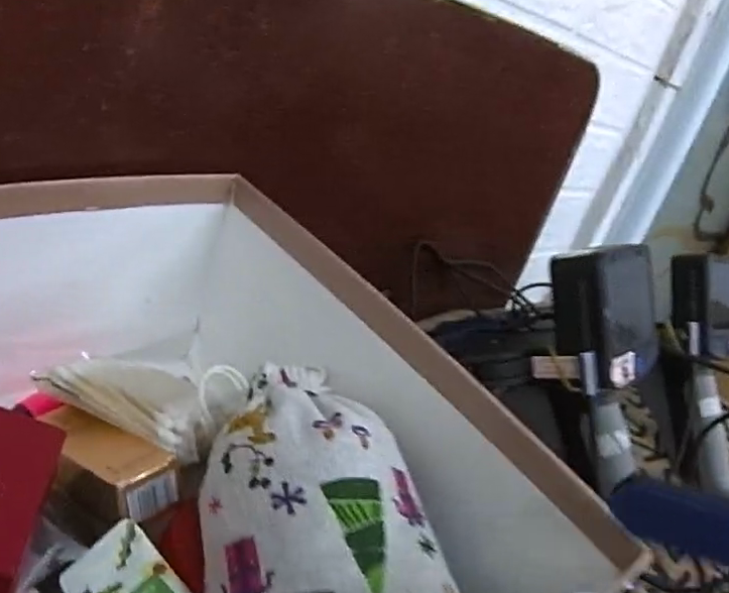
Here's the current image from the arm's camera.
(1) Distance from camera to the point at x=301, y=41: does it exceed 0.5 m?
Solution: no
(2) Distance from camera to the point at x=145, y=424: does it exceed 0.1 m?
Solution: yes
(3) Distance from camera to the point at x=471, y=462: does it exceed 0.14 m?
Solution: yes
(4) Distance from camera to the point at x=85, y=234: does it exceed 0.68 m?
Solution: no
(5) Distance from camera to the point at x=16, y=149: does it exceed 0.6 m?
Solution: no
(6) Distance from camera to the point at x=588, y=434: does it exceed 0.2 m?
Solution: yes
